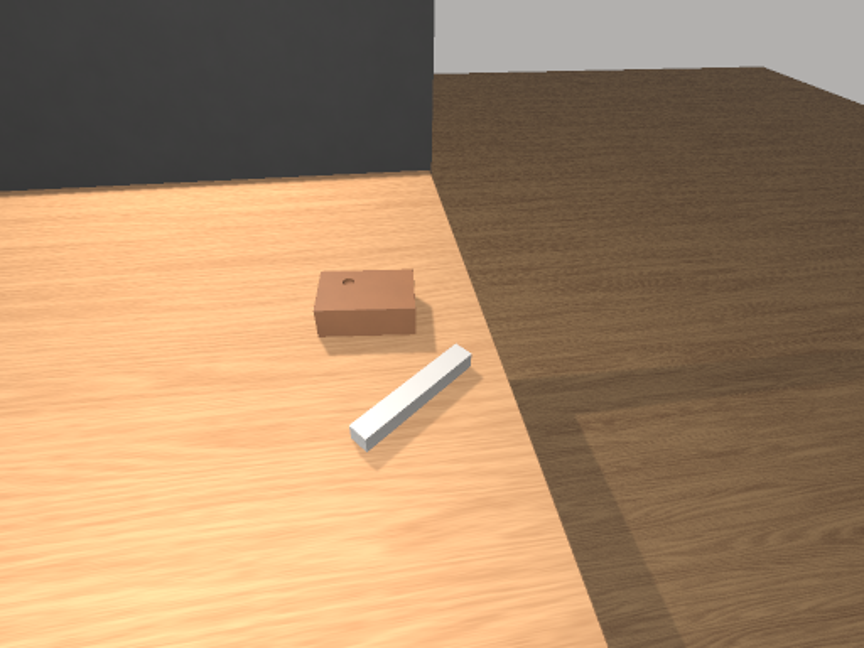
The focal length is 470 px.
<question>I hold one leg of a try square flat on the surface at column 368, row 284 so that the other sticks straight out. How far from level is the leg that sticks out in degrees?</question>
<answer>90 degrees</answer>
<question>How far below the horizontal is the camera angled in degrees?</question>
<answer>42 degrees</answer>
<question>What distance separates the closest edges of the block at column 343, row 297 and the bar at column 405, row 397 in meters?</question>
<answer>0.066 m</answer>
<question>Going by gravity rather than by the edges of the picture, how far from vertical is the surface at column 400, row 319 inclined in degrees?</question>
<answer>0 degrees</answer>
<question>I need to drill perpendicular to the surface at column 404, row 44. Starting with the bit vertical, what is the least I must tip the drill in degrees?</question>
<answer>90 degrees</answer>
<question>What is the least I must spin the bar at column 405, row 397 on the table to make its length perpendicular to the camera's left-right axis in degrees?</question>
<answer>42 degrees</answer>
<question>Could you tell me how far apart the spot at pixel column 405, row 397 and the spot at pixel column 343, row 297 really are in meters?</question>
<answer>0.175 m</answer>
